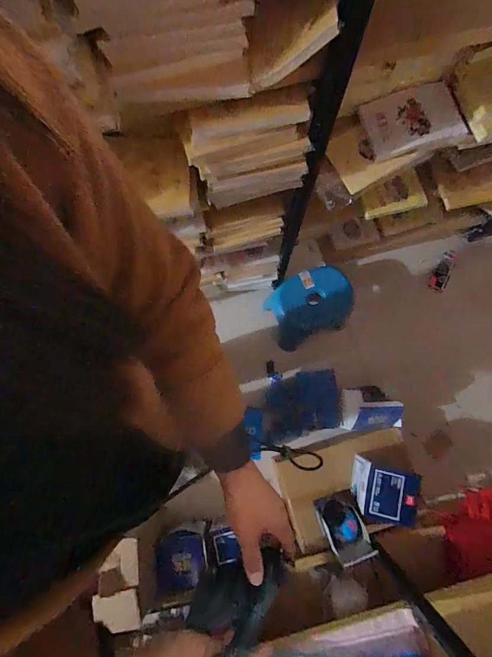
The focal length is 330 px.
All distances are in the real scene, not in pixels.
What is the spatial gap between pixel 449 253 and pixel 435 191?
384 mm

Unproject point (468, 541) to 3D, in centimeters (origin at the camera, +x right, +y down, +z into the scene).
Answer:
(67.9, 64.8, 100.9)

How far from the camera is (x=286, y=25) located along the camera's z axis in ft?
1.297

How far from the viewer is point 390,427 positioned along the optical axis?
107.9 centimetres

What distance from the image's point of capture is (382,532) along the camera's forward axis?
41.06 inches

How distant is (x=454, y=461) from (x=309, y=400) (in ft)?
1.960

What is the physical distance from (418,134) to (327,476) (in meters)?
0.990

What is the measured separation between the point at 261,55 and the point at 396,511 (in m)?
1.054

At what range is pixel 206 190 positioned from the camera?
60.0 centimetres

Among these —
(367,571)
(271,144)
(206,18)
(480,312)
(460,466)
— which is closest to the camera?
(206,18)

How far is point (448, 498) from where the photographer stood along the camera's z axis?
3.722ft

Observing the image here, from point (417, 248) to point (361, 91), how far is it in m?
0.787

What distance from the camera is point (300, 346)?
1.244 meters

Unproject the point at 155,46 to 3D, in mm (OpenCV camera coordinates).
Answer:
(-110, -345, 405)

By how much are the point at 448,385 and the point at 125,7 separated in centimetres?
138.2

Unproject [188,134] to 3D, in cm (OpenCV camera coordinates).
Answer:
(-8.9, -30.1, 51.3)

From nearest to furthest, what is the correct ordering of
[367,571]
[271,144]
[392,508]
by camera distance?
1. [271,144]
2. [392,508]
3. [367,571]

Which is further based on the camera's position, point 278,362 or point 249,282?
point 278,362

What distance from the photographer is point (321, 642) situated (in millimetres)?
733

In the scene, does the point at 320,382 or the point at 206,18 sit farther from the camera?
the point at 320,382

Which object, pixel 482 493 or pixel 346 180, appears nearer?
pixel 346 180

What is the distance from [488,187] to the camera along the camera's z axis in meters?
0.944

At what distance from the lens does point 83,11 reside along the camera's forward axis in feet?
1.191
